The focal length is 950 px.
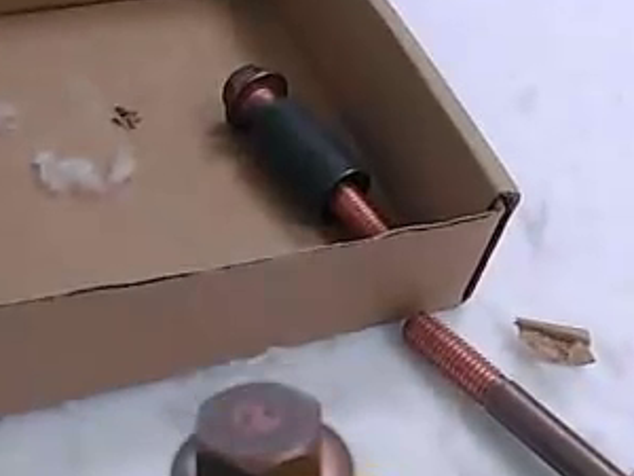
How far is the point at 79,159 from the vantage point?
0.274m

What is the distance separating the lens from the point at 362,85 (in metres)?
0.286

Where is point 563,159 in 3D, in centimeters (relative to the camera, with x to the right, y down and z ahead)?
(7.6, -2.4, 29.8)

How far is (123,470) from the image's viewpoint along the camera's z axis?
0.217 metres

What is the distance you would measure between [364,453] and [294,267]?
4.8cm

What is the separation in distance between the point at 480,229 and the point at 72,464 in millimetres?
114

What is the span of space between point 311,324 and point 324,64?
0.098 meters

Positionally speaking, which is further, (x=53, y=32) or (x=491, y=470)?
(x=53, y=32)

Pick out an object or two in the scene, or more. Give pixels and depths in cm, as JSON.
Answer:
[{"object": "loose bolt", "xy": [520, 419], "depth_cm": 22.9}, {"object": "cardboard box", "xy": [151, 312], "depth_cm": 21.9}, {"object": "small tan chip", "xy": [552, 343], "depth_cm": 25.1}]

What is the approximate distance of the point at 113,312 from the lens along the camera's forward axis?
0.214 metres

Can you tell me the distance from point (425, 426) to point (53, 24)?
18.7cm

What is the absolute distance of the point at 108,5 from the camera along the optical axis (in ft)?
1.088

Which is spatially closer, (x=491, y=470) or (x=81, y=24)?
(x=491, y=470)

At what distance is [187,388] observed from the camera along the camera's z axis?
237 mm

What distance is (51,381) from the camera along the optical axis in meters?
0.222

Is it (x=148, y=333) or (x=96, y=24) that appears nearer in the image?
(x=148, y=333)

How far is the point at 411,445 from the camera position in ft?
0.749

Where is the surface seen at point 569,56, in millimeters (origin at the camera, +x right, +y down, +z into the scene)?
(86, -62, 334)
